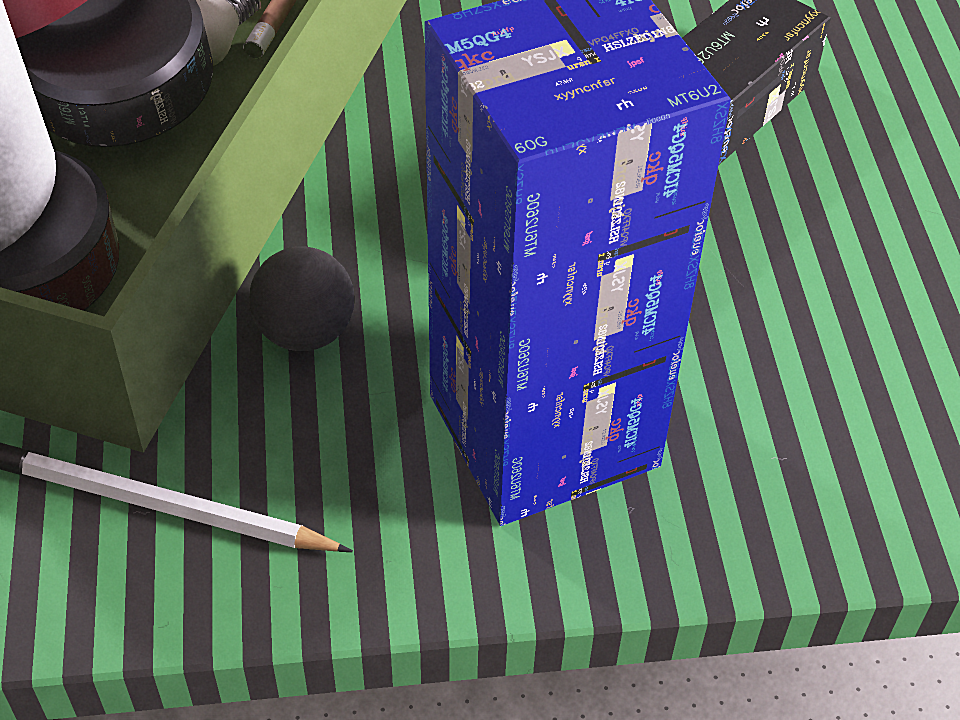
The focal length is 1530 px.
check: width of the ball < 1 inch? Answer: no
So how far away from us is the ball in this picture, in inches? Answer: 23.8 inches, roughly.
